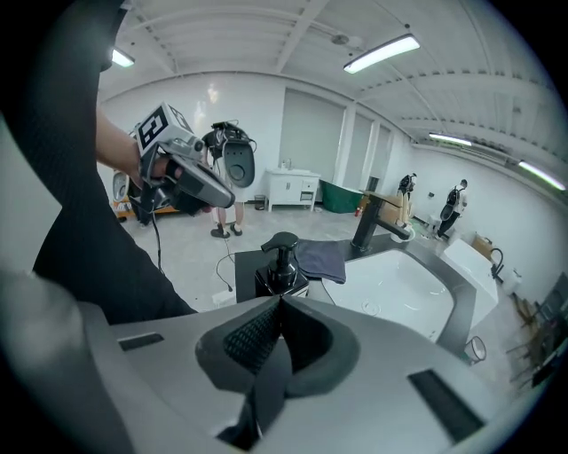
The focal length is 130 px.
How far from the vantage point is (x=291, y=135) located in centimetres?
244.9

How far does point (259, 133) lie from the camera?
87.36 inches

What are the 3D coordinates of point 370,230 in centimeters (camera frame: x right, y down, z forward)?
(26.9, 1.2, 37.6)

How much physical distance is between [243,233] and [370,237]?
162.6 cm

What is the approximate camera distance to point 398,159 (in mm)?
3161

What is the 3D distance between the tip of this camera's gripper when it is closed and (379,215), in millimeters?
392

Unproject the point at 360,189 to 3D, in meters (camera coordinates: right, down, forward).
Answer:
(2.206, -1.095, 3.487)

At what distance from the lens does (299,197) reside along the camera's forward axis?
2.711 m

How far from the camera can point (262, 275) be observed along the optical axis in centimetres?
20.9

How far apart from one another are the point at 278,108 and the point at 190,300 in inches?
124.68

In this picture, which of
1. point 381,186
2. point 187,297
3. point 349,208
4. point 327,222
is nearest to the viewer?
point 187,297

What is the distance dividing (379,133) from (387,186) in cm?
161.2

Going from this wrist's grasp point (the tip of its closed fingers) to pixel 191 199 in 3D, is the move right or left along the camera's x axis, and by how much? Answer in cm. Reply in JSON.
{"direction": "left", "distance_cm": 14.9}

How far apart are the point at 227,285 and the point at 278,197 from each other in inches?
74.78

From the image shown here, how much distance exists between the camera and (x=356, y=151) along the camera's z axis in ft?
9.744

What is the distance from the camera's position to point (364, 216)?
0.384 meters

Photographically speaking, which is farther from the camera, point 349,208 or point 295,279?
point 349,208

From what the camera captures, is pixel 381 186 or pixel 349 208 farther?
pixel 381 186

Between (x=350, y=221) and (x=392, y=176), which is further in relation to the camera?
(x=392, y=176)

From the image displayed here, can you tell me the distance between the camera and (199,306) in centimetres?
81.8

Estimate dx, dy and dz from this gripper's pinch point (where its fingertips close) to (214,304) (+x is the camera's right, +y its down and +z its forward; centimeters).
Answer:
(-51.8, 53.0, 75.3)

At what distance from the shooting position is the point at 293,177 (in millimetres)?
2471

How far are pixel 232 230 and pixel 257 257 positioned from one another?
158.8cm

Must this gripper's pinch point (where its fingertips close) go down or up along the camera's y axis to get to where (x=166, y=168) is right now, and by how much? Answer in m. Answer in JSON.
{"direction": "up", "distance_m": 0.134}

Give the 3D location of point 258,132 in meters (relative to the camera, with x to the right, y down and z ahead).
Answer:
(-0.483, -1.793, 2.205)

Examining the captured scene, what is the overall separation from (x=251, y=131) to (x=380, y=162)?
3586 millimetres

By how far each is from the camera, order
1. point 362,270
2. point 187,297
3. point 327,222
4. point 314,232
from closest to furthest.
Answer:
point 362,270 < point 187,297 < point 314,232 < point 327,222
